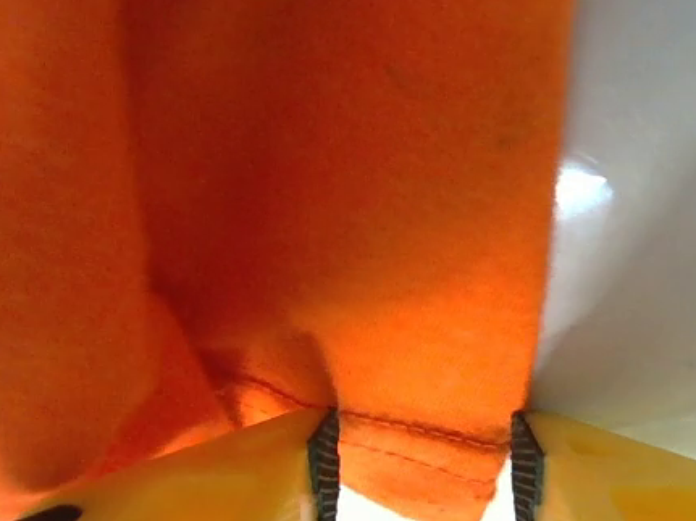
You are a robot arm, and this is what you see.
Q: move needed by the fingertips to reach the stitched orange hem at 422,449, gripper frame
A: Left 0.001 m, down 0.005 m and forward 0.004 m.
